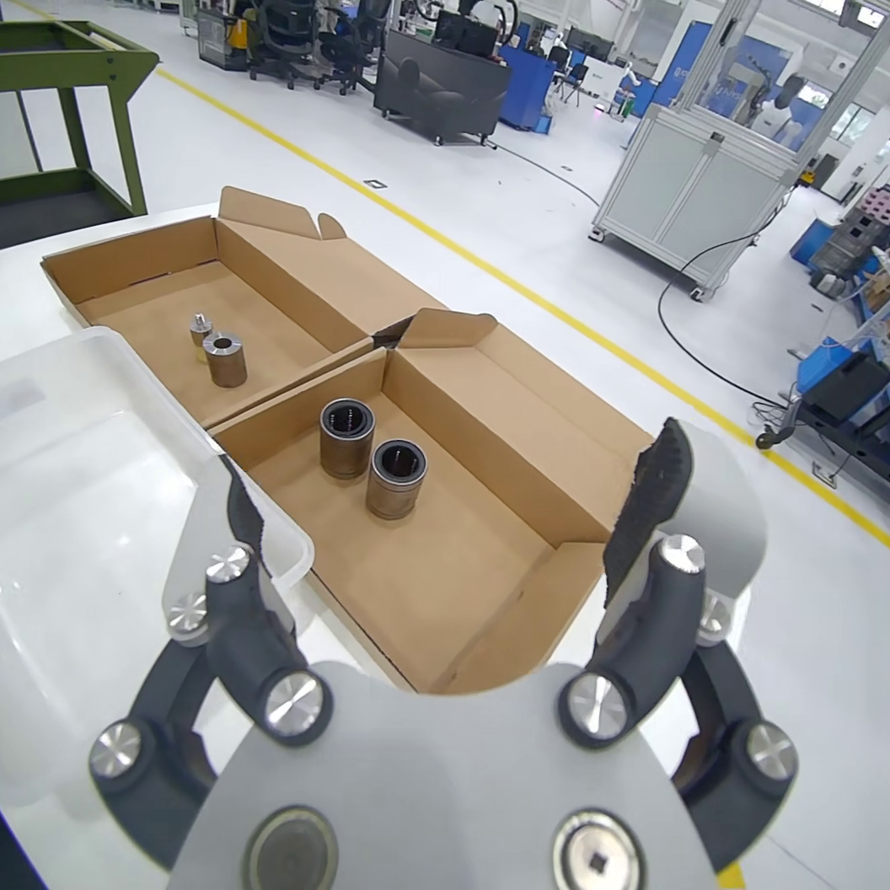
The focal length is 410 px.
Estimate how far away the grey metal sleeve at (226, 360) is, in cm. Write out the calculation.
True span ~ 6.2 cm
Opposite edges: (218, 332), (234, 387)
Span in pixels = sqrt((234 - 218)**2 + (387 - 332)**2) = 57 px
Depth = focal length * true span / span in pixels = 410 * 6.2 / 57 = 44.6 cm
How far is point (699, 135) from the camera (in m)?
2.25
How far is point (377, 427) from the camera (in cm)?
47.9
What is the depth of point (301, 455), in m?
0.43
